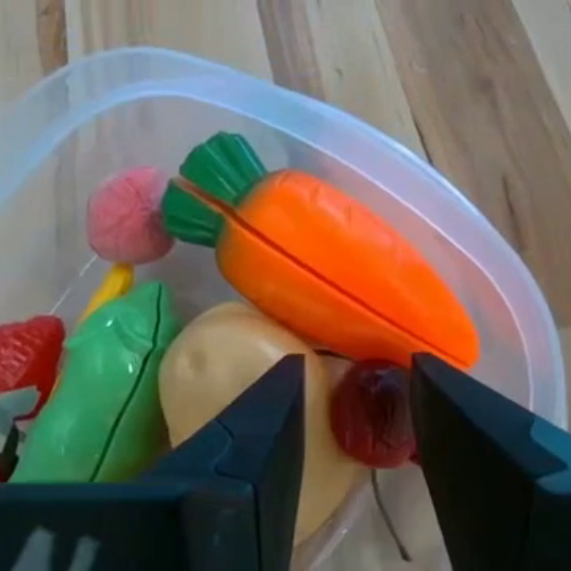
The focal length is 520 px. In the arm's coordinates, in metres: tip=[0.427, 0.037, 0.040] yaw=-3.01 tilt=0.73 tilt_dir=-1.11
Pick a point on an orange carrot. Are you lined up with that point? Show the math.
Orange carrot: at (338, 268)
Spot straight below the gripper: (366, 377)
Gap right in the image ≈ -0.003 m
Gap up in the image ≈ 0.022 m
Image right, in the arm's axes = (cos(yaw), sin(yaw)) = (cos(-3.01), sin(-3.01)) = (-0.991, -0.131)
Image up, in the arm's axes = (-sin(yaw), cos(yaw)) = (0.131, -0.991)
Move = gap right × image right + gap up × image up = -0.003 × (-0.991, -0.131) + 0.022 × (0.131, -0.991) = (0.006, -0.021) m
Target = tip + move = (0.427, 0.037) + (0.006, -0.021) = (0.433, 0.016) m
Length of the move = √(0.006² + (-0.021)²) = 0.022 m
Lined up (within 0.02 m)? 0.022 ≥ 0.02, so no
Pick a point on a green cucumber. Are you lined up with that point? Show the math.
Green cucumber: at (102, 402)
Spot straight below the gripper: (366, 377)
Gap right in the image ≈ -0.060 m
Gap up in the image ≈ -0.005 m
Image right, in the arm's axes = (cos(yaw), sin(yaw)) = (cos(-3.01), sin(-3.01)) = (-0.991, -0.131)
Image up, in the arm's axes = (-sin(yaw), cos(yaw)) = (0.131, -0.991)
Move = gap right × image right + gap up × image up = -0.060 × (-0.991, -0.131) + (-0.005) × (0.131, -0.991) = (0.059, 0.013) m
Target = tip + move = (0.427, 0.037) + (0.059, 0.013) = (0.486, 0.050) m
Length of the move = √(0.059² + 0.013²) = 0.060 m
Lined up (within 0.02 m)? 0.060 ≥ 0.02, so no
